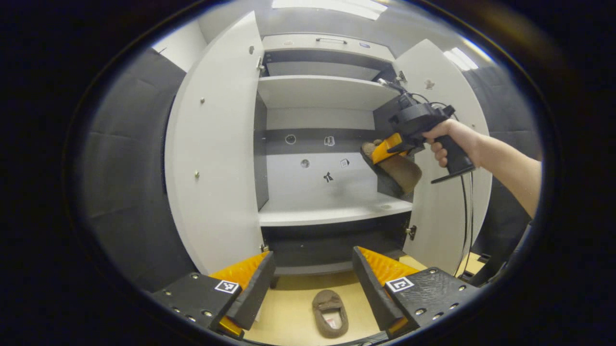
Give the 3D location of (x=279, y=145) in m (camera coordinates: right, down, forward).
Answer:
(-0.112, -0.130, 0.584)

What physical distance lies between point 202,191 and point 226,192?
62 mm

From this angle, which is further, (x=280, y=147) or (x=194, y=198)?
(x=280, y=147)

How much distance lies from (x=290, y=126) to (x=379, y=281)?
0.607m

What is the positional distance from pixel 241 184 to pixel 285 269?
13.42 inches

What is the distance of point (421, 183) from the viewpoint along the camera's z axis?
367 mm

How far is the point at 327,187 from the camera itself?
2.003 ft

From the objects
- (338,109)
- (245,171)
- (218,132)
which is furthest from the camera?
(338,109)

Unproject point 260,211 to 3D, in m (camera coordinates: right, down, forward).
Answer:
(-0.146, 0.125, 0.436)

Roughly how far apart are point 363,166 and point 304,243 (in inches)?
17.15

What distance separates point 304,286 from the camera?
0.405m

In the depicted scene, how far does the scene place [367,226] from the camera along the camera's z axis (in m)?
0.610

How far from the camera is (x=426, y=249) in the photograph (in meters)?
0.305

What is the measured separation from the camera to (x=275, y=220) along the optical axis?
36.1 cm

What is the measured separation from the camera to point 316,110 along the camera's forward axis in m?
0.589

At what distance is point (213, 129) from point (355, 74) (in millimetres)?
664

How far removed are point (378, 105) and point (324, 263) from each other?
71.2 cm

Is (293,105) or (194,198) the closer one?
(194,198)

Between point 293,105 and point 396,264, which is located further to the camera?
point 293,105

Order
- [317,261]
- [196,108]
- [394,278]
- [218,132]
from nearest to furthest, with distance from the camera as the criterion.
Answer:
[394,278], [196,108], [218,132], [317,261]

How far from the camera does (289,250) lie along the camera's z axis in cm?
50.7

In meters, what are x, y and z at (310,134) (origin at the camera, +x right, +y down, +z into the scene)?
(0.007, -0.182, 0.592)

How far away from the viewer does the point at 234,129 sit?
0.239 meters
